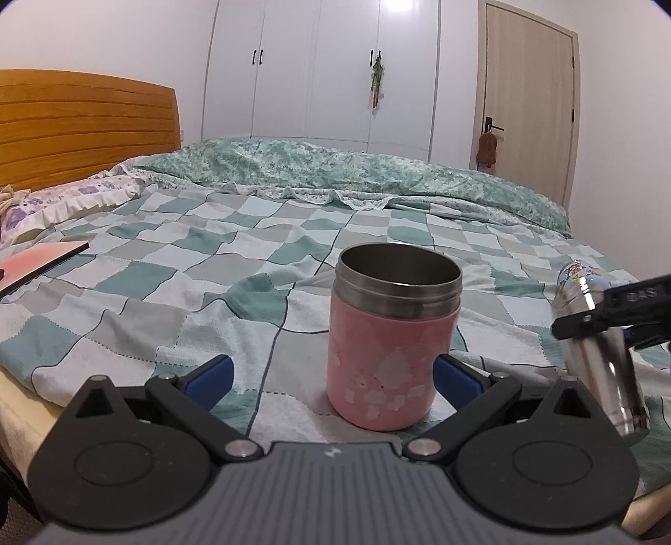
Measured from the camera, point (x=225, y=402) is 178mm away.
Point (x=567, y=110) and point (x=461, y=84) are 910mm apart.
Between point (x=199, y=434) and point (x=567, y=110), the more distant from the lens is point (x=567, y=110).
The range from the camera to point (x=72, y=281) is 338mm.
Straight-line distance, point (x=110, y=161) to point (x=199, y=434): 1626mm.
